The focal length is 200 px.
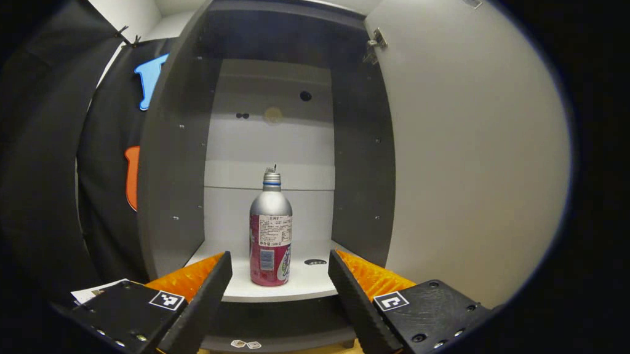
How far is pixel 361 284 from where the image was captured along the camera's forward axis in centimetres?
10.1

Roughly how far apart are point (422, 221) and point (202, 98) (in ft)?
1.524

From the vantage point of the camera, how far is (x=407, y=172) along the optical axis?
0.857ft

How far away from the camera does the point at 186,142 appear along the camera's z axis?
0.275 meters

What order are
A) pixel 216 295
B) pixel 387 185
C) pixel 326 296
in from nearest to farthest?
pixel 216 295 < pixel 326 296 < pixel 387 185

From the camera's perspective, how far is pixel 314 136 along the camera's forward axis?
1.705 ft

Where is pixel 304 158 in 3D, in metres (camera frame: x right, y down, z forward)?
(-0.026, -0.055, 0.509)

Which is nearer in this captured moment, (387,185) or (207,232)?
(387,185)

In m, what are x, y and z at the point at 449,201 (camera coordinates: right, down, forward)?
(0.158, 0.034, 0.190)

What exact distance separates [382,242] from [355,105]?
0.323 meters

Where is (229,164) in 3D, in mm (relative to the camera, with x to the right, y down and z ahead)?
(-208, -34, 446)

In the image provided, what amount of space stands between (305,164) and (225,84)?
13.31 inches

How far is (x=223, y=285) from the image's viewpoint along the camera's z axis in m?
0.112

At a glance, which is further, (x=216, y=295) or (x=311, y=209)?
(x=311, y=209)

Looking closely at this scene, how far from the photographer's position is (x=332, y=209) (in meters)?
0.530

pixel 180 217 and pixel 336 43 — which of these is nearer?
pixel 180 217

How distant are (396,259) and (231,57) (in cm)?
67.1

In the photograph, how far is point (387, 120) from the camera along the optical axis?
0.995ft

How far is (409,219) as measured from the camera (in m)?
0.252

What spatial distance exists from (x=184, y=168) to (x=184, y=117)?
0.099m

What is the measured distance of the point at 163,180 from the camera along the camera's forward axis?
0.649ft

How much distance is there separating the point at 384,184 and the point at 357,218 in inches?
5.00

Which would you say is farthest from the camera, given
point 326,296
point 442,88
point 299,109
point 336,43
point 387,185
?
point 299,109
